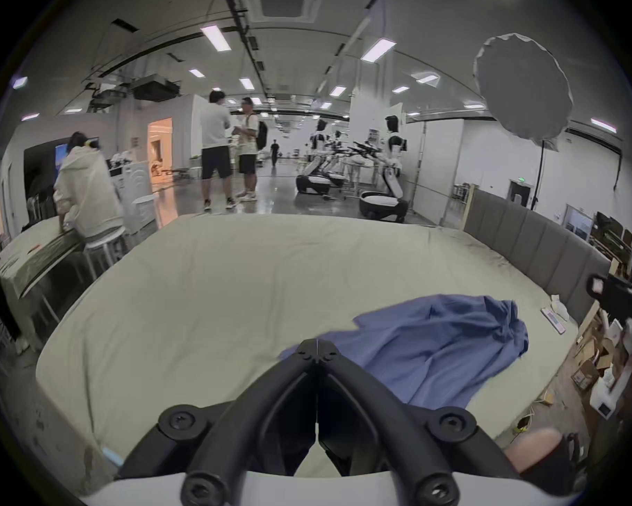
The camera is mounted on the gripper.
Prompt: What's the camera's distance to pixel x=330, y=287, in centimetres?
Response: 53.8cm

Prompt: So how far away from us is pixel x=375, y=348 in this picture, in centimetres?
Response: 35.6cm

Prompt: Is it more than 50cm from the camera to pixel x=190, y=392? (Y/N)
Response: N

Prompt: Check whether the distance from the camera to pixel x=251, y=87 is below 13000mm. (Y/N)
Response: Y

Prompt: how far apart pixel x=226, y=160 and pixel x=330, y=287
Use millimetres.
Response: 2645mm

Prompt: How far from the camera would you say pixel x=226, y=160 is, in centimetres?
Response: 238.6cm

